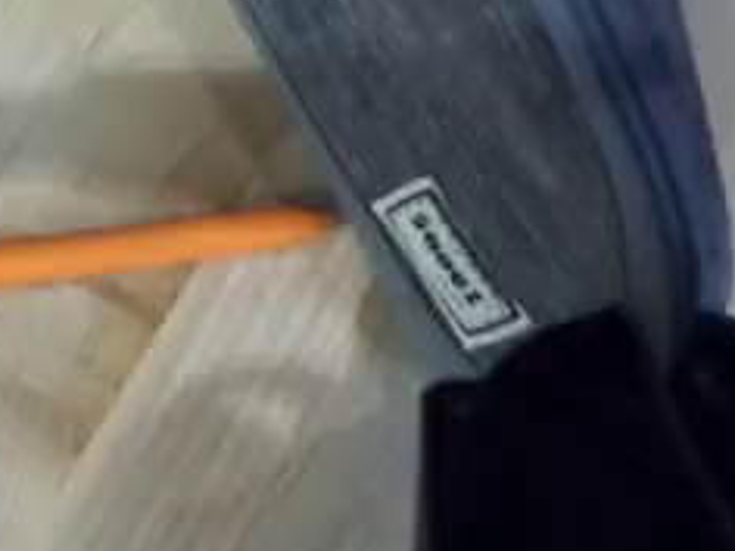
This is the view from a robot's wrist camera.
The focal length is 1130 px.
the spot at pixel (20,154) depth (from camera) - 26.3 centimeters
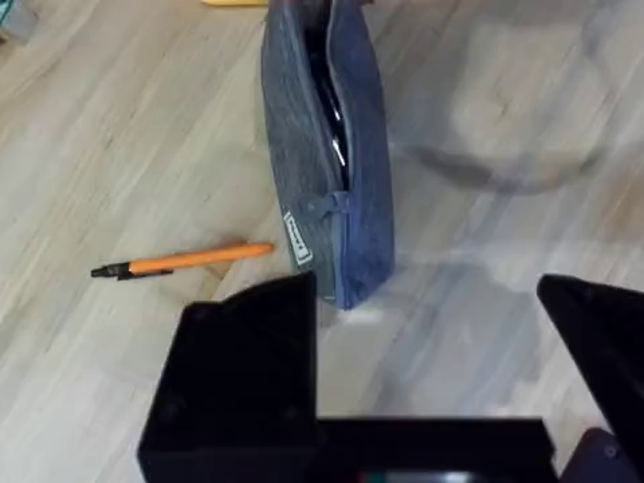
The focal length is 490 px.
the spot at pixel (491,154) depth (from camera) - 38.7 centimeters
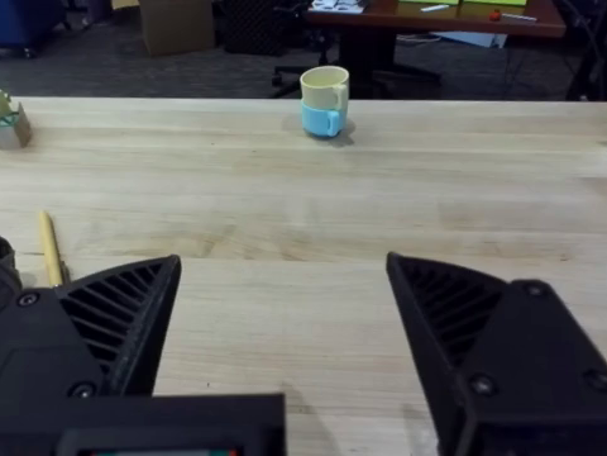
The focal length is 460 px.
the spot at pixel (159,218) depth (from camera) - 44.3 centimeters
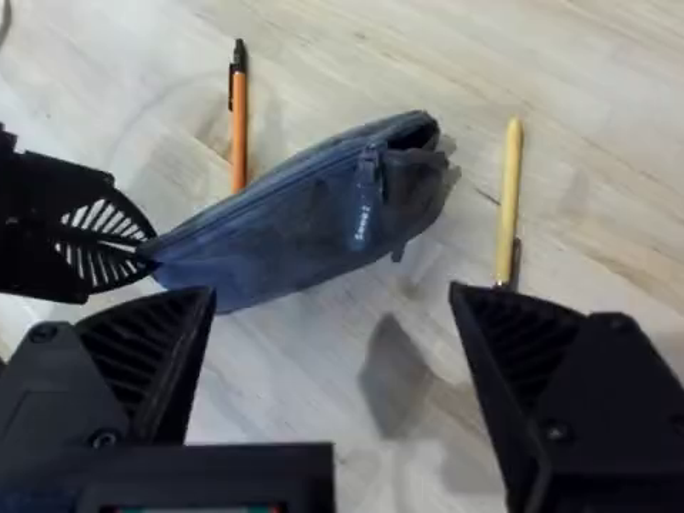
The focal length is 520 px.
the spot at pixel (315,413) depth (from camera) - 38.4 centimeters
